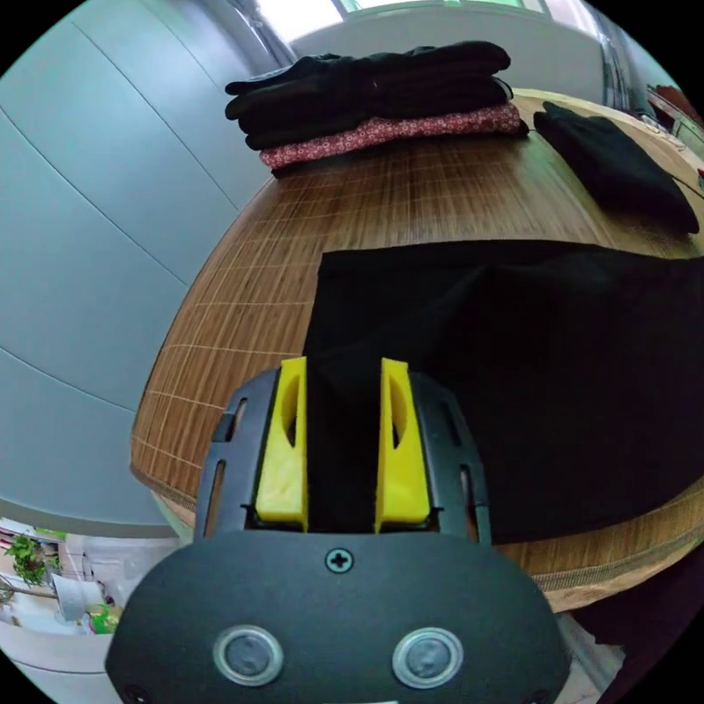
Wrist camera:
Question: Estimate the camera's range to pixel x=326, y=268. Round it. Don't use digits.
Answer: twelve inches

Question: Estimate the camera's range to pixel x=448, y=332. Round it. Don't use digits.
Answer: eight inches

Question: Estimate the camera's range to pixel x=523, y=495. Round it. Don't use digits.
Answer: five inches

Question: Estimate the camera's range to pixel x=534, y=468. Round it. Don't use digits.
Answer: five inches

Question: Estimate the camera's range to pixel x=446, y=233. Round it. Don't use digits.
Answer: eleven inches

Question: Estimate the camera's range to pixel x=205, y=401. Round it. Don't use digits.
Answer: ten inches

